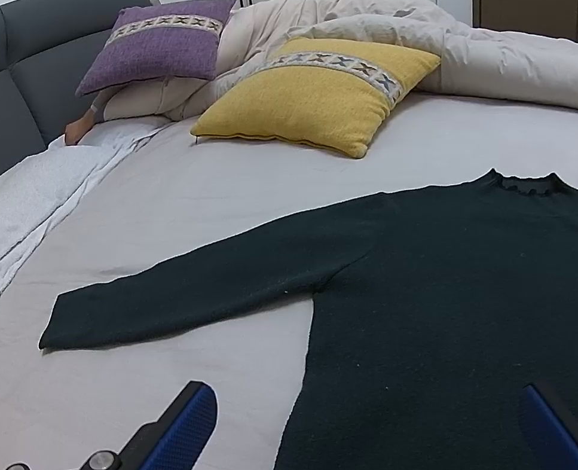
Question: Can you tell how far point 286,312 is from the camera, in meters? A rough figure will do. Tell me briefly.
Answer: The estimated depth of point 286,312 from the camera is 0.32 m.

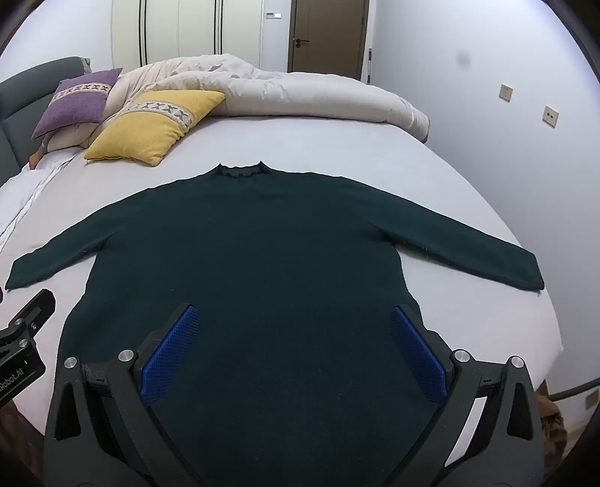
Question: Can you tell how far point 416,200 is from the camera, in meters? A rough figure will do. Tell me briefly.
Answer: The estimated depth of point 416,200 from the camera is 0.45 m.

